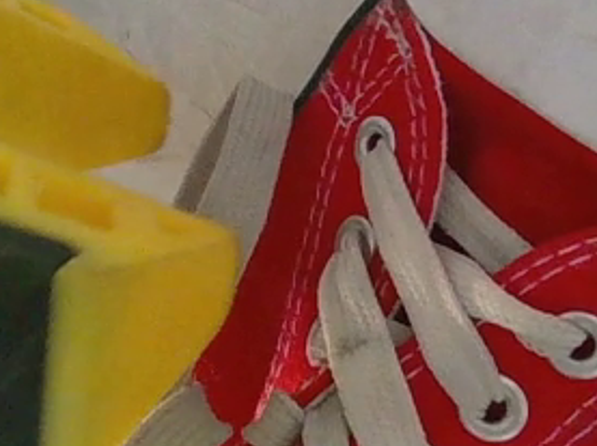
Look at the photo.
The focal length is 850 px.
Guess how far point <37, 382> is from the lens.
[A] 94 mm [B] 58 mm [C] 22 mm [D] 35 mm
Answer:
[A]
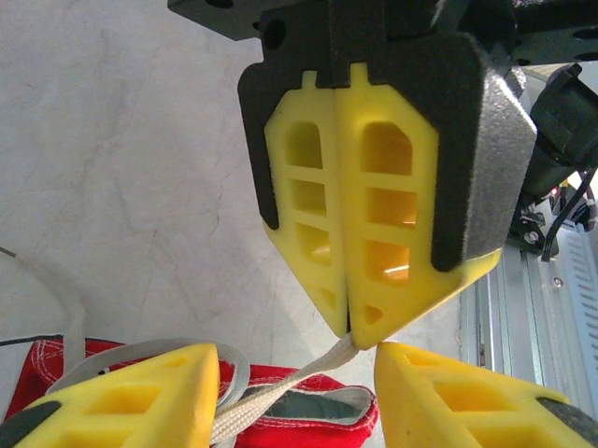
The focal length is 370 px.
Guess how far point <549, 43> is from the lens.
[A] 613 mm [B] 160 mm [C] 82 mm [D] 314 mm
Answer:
[C]
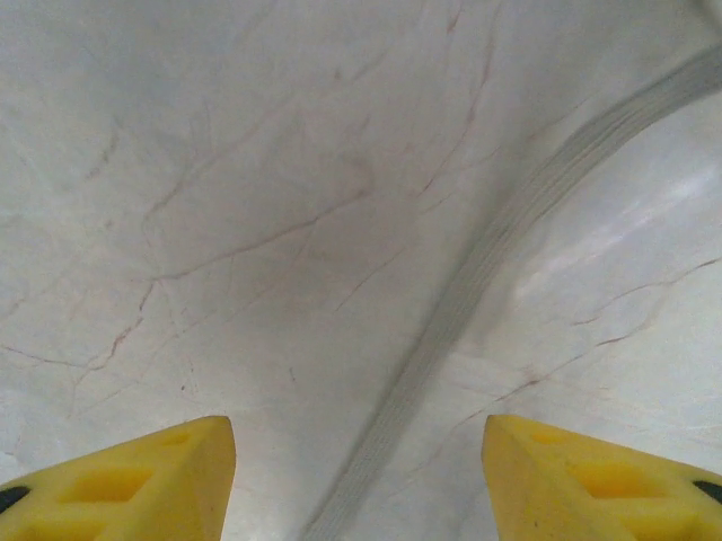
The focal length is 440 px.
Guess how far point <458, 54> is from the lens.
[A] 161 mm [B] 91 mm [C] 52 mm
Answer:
[B]
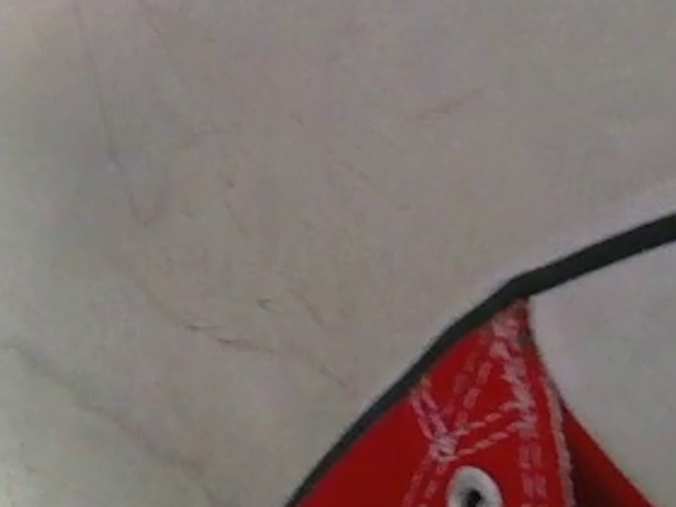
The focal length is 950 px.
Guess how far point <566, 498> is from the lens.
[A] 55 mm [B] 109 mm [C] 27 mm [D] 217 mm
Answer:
[B]
